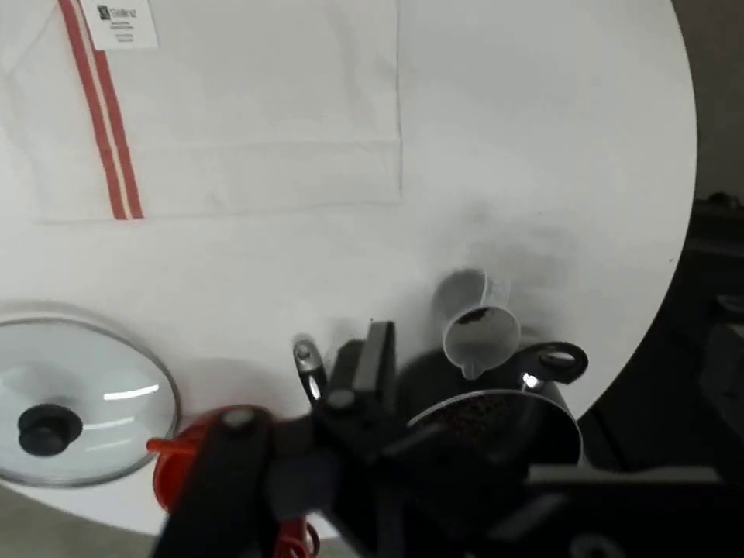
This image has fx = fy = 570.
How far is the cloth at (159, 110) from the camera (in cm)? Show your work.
Physical size ≈ 33.2 cm
Edges: (1, 110), (397, 110)
Apparent size = 397 − 1 = 396 px
Distance = focal length × physical size / apparent size = 570 × 33.2 / 396 = 47.8 cm
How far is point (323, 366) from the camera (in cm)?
66.1
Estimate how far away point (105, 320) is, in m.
0.59
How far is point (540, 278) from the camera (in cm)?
66.2
